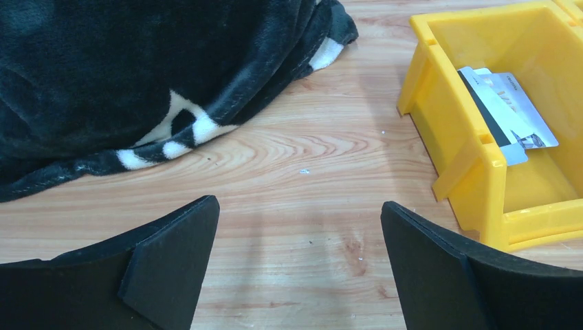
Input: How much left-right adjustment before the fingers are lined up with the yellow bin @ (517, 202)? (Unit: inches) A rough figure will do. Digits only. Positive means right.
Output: 7
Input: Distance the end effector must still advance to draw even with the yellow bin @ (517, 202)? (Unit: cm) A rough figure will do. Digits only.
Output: 5
